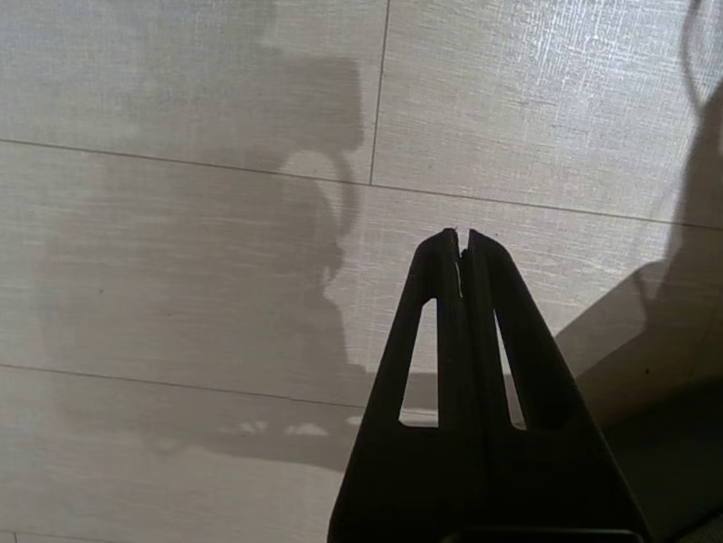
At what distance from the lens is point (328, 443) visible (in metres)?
0.54

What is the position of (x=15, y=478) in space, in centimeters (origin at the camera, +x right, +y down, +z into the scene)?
(-33.2, 19.9, 59.3)

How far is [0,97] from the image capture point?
440 millimetres

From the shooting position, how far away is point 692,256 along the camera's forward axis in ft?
1.43

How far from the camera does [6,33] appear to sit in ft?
1.38

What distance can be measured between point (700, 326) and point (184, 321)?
420mm

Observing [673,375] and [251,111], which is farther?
[673,375]

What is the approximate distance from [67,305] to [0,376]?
4.19 inches

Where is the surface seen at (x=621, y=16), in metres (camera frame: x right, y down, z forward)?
(0.170, -0.167, 0.376)

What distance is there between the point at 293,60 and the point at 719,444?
407mm

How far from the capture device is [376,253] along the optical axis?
45.9 centimetres

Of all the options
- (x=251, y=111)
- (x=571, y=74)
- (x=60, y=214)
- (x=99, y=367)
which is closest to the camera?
(x=571, y=74)

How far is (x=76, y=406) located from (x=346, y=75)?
14.93 inches

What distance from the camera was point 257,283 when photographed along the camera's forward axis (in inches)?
18.87

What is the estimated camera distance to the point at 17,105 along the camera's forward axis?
1.447ft

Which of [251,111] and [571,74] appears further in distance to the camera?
[251,111]

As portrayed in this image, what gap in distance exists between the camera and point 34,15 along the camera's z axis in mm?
415

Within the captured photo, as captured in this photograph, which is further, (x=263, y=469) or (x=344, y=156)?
(x=263, y=469)

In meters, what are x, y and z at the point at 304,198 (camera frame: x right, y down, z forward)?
(-0.041, -0.054, 0.447)

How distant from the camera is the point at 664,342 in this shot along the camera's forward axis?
468 millimetres

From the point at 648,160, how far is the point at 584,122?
0.182ft

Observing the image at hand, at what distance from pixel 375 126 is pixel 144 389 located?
307 millimetres

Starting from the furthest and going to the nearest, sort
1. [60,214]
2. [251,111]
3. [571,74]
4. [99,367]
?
[99,367]
[60,214]
[251,111]
[571,74]
